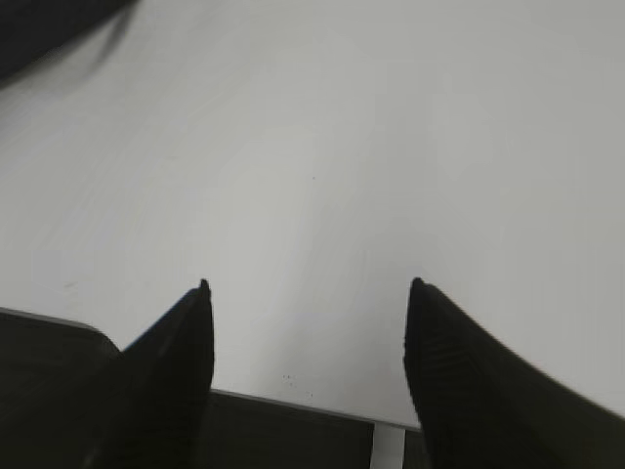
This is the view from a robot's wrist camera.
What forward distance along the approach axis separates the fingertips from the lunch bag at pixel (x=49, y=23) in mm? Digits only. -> 353
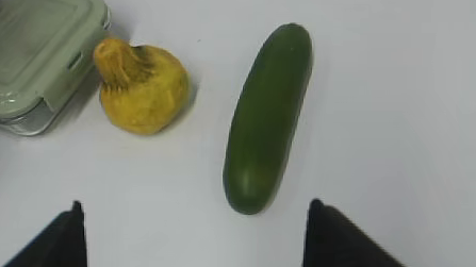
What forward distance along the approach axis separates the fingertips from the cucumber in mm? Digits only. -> 259
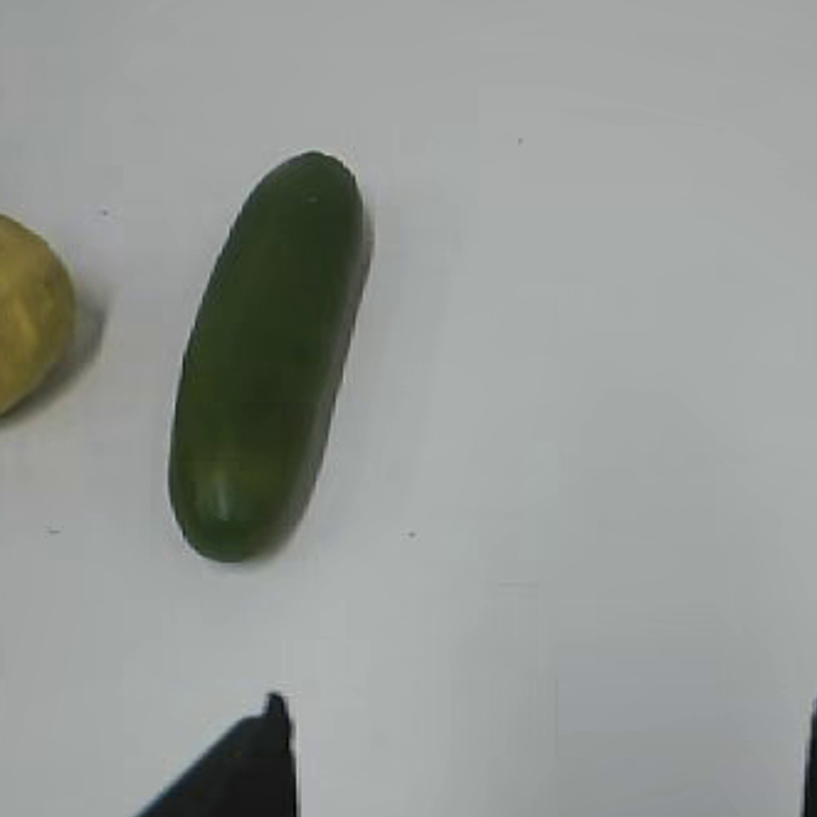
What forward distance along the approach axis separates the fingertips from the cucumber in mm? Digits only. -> 290
